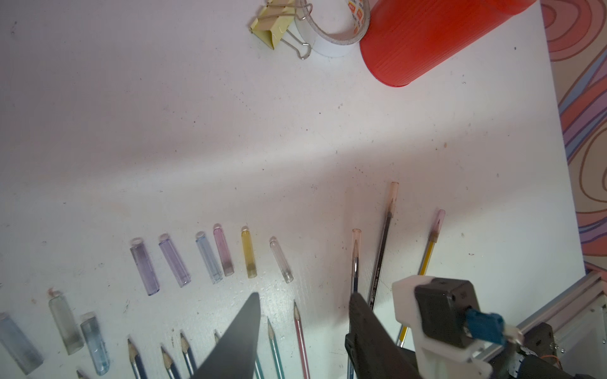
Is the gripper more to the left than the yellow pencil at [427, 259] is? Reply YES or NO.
YES
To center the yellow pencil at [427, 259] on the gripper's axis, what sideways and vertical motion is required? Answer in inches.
right: 7.1 in and down: 5.6 in
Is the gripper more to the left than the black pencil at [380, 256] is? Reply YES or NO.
YES
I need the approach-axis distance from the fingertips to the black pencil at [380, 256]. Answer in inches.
5.9 in
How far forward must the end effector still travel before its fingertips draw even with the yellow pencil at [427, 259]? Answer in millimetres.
169 mm
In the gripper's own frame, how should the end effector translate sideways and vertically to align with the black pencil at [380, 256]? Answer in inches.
right: 4.0 in and down: 4.6 in
